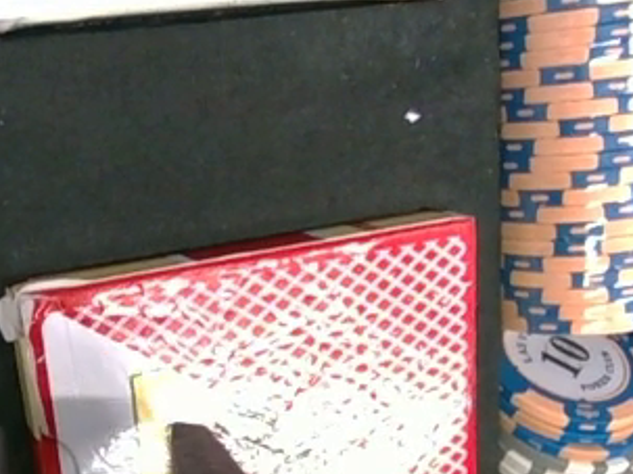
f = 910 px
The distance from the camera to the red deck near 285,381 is 16.9 cm.
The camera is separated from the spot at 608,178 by 18.8 cm.
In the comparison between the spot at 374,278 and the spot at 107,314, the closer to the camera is the spot at 107,314.
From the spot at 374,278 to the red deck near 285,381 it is 2.5 cm.
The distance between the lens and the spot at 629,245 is 19.1 cm.
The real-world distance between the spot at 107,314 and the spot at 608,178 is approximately 10.0 cm.
